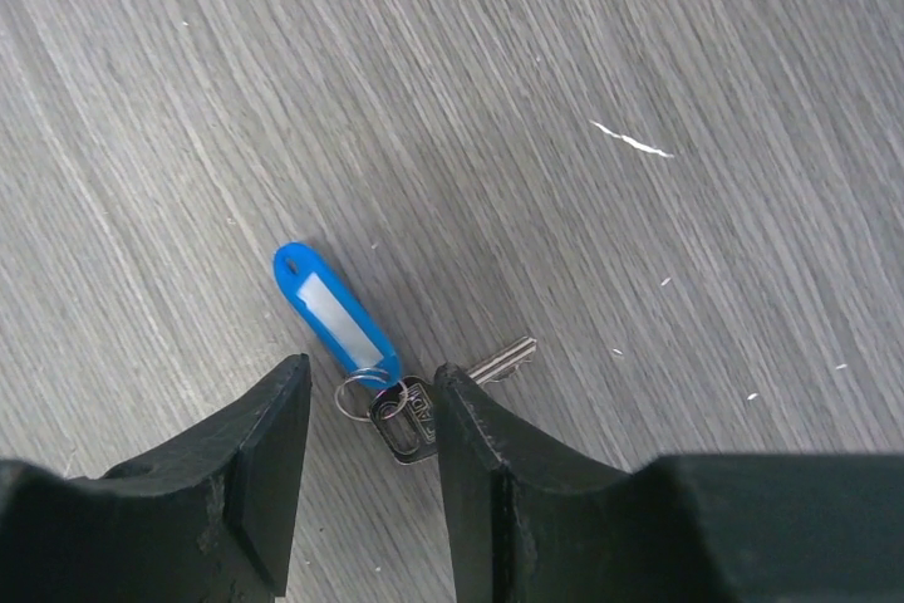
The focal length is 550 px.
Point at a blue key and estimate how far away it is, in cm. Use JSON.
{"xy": [314, 289], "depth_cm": 14.5}
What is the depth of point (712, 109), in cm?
15.5
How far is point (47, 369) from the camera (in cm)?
16.1
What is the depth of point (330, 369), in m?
0.16
